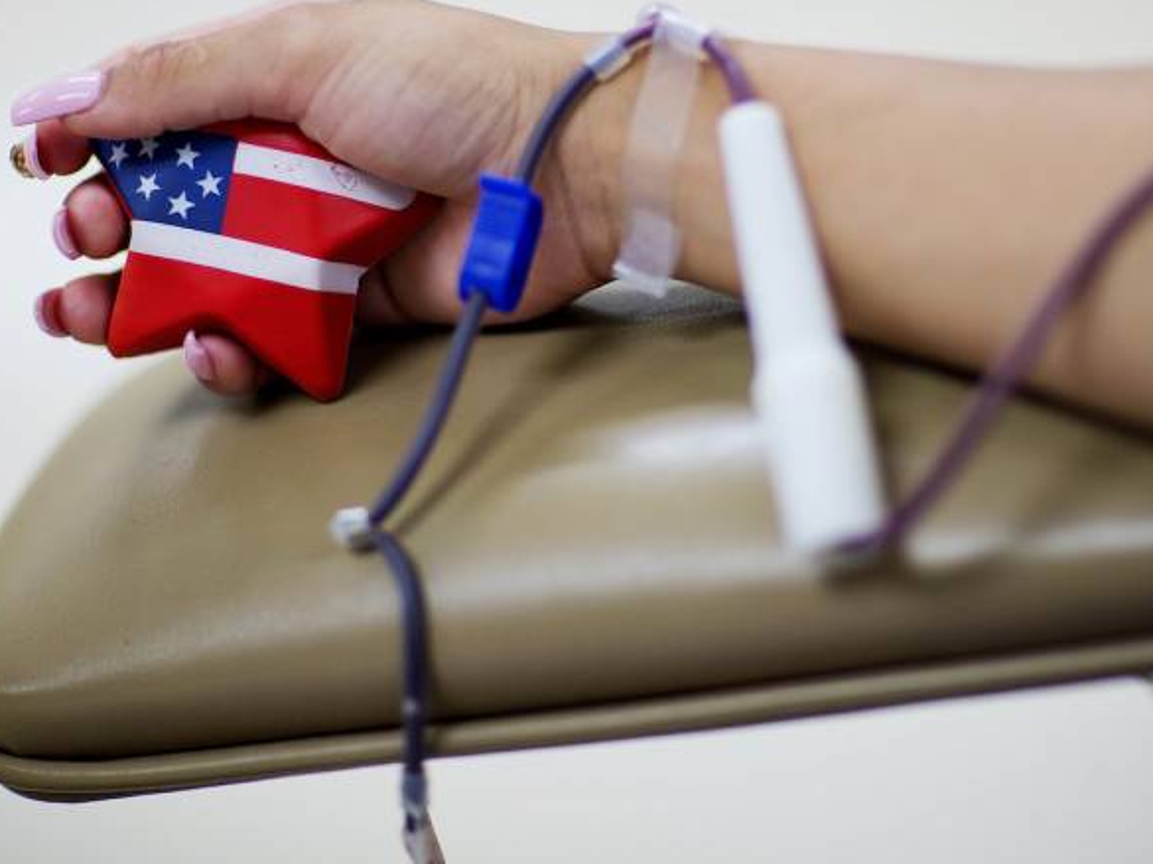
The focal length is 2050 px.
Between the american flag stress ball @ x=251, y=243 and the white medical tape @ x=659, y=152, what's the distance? 89 mm
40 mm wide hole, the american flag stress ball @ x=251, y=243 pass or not no
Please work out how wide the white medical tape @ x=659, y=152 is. 11 mm
